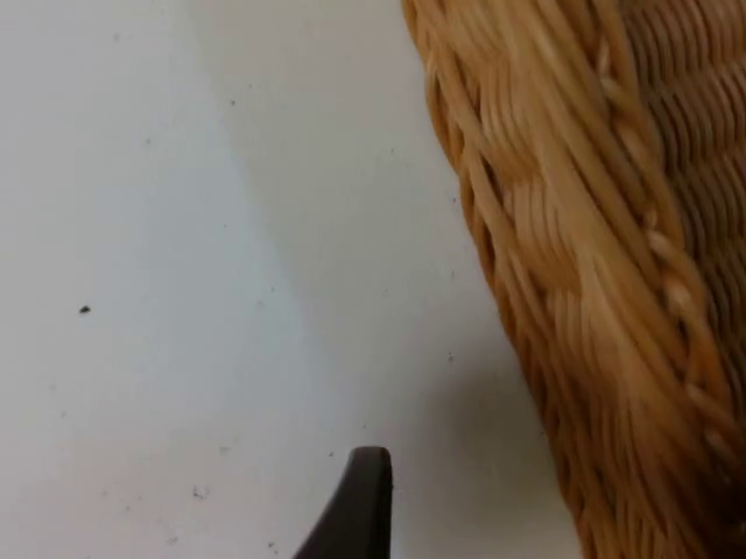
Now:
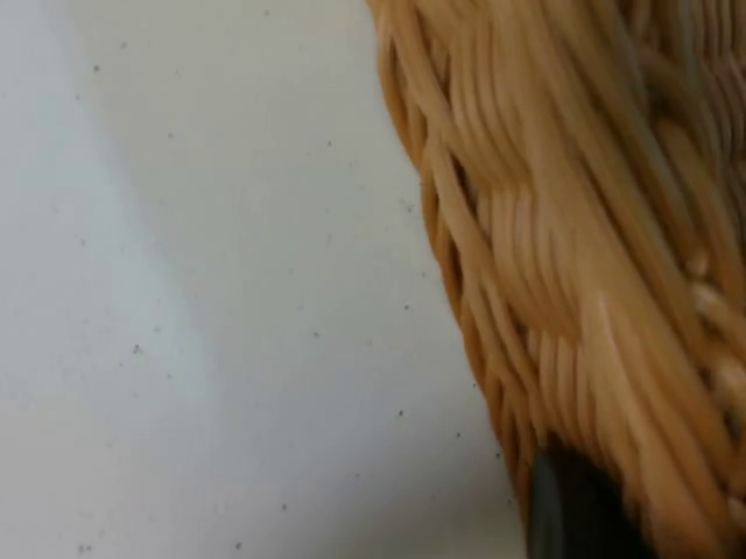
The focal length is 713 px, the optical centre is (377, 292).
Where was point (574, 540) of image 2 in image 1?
on the gripper
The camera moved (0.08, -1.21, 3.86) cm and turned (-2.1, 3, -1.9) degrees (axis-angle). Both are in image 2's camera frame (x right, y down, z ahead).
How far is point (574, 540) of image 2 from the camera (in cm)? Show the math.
In image 1: it moves with the camera, so can't triangulate
Depth by eye ≈ 8.5 cm
